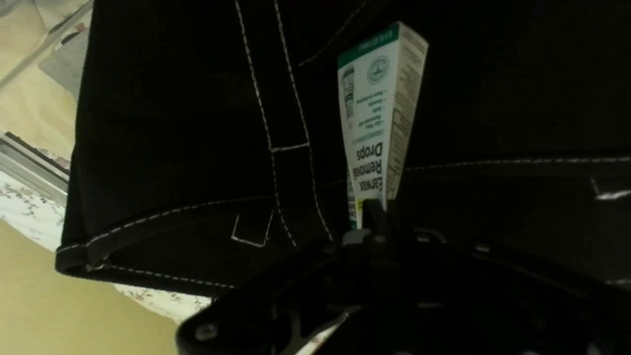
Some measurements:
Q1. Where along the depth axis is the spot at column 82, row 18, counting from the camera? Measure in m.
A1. 0.269 metres

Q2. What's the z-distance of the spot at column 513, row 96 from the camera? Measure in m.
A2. 0.177 metres

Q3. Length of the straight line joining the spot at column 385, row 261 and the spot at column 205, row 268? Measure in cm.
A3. 16.7 centimetres

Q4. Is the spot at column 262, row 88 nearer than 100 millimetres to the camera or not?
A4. no

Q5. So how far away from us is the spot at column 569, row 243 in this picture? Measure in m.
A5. 0.173 metres

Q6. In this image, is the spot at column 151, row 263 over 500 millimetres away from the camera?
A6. no

